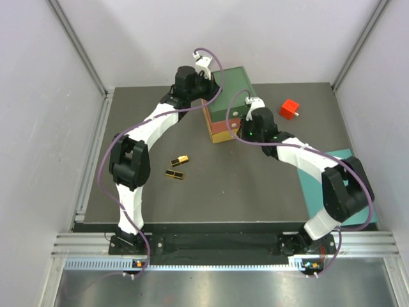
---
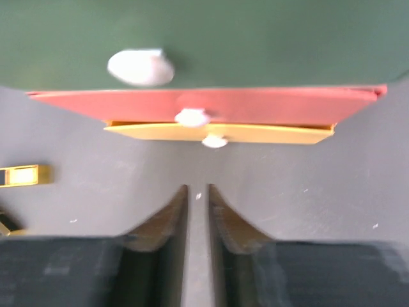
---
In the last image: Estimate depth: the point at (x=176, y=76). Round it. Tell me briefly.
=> The point at (x=176, y=76) sits 0.10 metres from the camera.
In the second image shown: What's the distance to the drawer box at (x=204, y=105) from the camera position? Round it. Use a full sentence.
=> The camera is separated from the drawer box at (x=204, y=105) by 0.14 metres.
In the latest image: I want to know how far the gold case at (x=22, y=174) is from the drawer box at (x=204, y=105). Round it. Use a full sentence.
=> Measured in 3D, the distance from the gold case at (x=22, y=174) to the drawer box at (x=204, y=105) is 0.27 metres.
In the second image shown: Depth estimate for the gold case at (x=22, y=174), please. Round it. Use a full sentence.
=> In camera coordinates, the gold case at (x=22, y=174) has a depth of 0.29 metres.
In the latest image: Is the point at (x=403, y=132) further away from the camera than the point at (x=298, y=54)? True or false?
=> True.
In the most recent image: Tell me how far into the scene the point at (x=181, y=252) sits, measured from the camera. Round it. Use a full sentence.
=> The picture puts the point at (x=181, y=252) at a depth of 0.09 metres.
